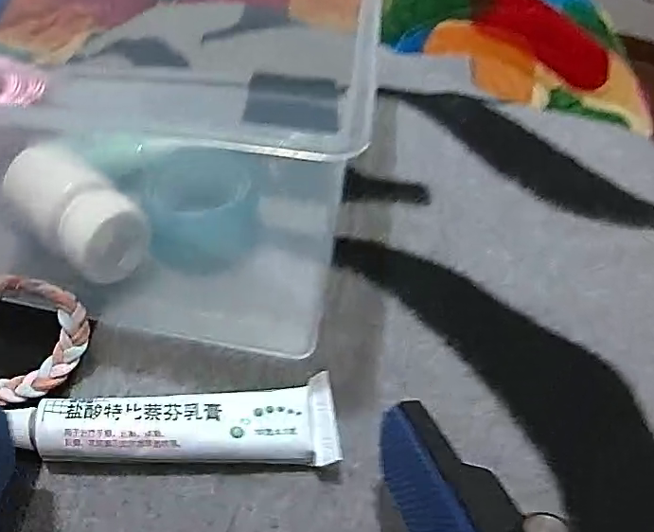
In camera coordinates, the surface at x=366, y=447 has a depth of 14.0cm.
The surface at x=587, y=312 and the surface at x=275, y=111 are 15.3cm apart.
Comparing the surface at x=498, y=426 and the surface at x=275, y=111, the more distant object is the surface at x=275, y=111.
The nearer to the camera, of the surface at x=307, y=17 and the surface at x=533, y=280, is the surface at x=533, y=280.
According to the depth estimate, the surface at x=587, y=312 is 17.4cm from the camera.
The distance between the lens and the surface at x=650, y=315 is 17.3cm.
